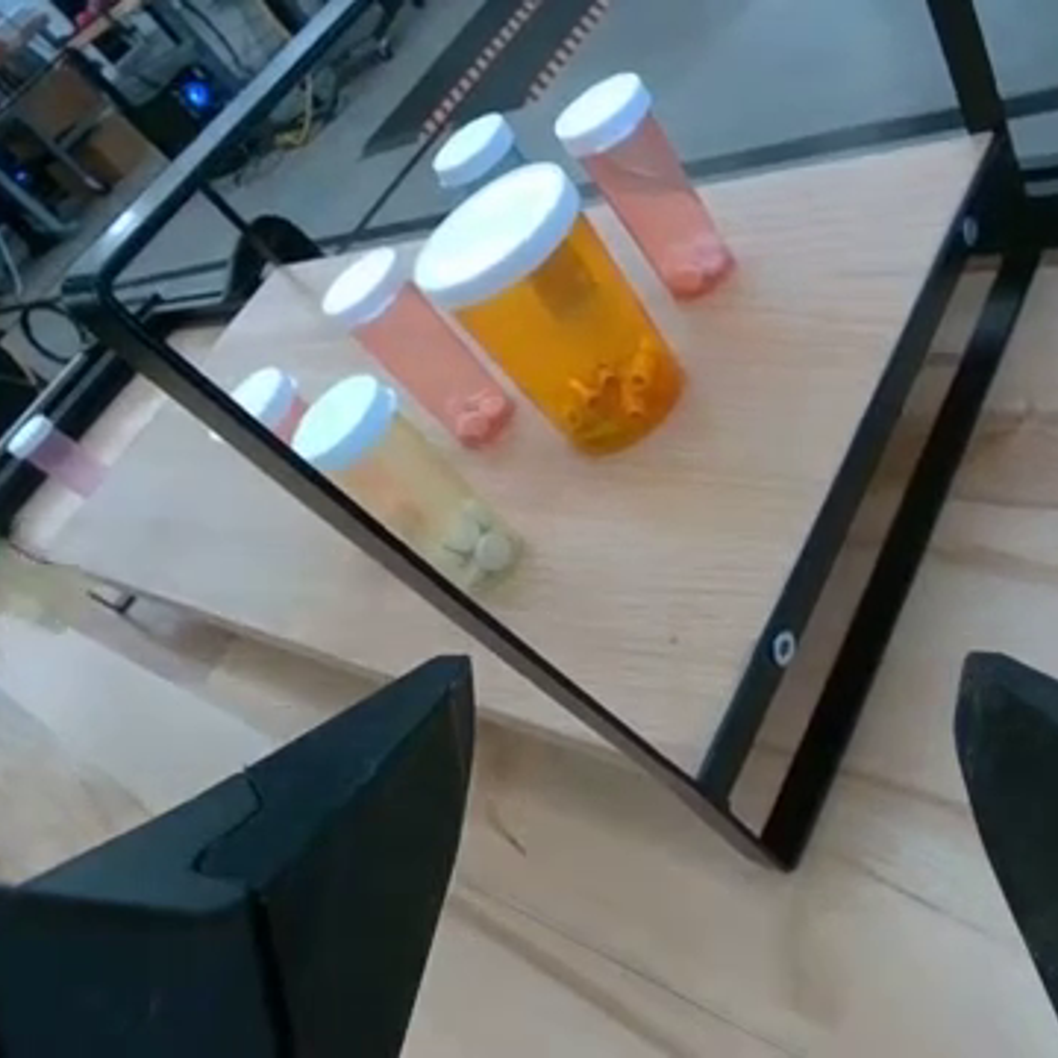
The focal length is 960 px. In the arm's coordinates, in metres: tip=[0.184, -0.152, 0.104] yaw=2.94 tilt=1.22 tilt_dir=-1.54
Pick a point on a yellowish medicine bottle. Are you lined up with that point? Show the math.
Yellowish medicine bottle: pixel (518, 268)
Going straight down, the gripper lands at: (995, 1006)
Error right in the picture ≈ -0.038 m
Error up in the picture ≈ 0.131 m
Picture right, in the arm's axes = (cos(yaw), sin(yaw)) = (cos(2.94), sin(2.94)) = (-0.980, 0.200)
Picture up, in the arm's axes = (-sin(yaw), cos(yaw)) = (-0.200, -0.980)
Move = error right × picture right + error up × picture up = -0.038 × (-0.980, 0.200) + 0.131 × (-0.200, -0.980) = (0.011, -0.136) m
Goal = tip + move = (0.184, -0.152) + (0.011, -0.136) = (0.195, -0.288) m
Distance to move = √(0.011² + (-0.136)²) = 0.136 m
Lined up (within 0.02 m)? 0.136 ≥ 0.02, so no
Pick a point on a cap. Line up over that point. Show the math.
Cap: pixel (480, 142)
Going straight down, the gripper lands at: (995, 1006)
Error right in the picture ≈ -0.054 m
Error up in the picture ≈ 0.209 m
Picture right, in the arm's axes = (cos(yaw), sin(yaw)) = (cos(2.94), sin(2.94)) = (-0.980, 0.200)
Picture up, in the arm's axes = (-sin(yaw), cos(yaw)) = (-0.200, -0.980)
Move = error right × picture right + error up × picture up = -0.054 × (-0.980, 0.200) + 0.209 × (-0.200, -0.980) = (0.011, -0.216) m
Goal = tip + move = (0.184, -0.152) + (0.011, -0.216) = (0.195, -0.368) m
Distance to move = √(0.011² + (-0.216)²) = 0.216 m
Lined up to begin with (within 0.02 m)? 0.216 ≥ 0.02, so no
